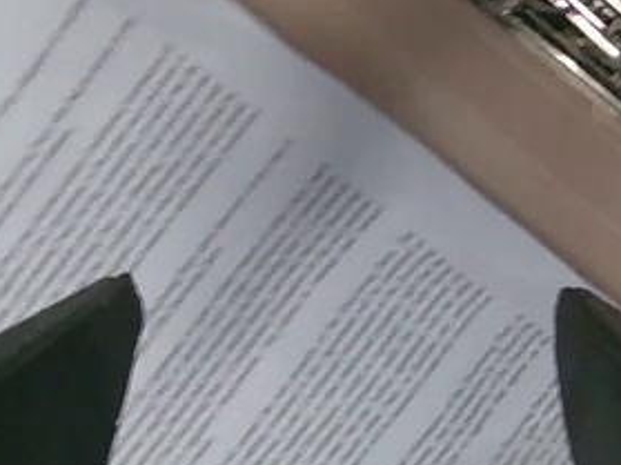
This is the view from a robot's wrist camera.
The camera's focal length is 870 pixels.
Of the point at (81, 379) and the point at (154, 47), the more distant from the viewpoint is the point at (154, 47).
Relative to the camera, the point at (548, 319) sits at a depth of 28 cm.
Looking through the camera, the point at (268, 174) is about 26 cm away.
The distance separating the point at (288, 119) and the point at (3, 294) is roughly 10 cm.
From where the picture was taken, the point at (288, 119) is about 26 cm away.
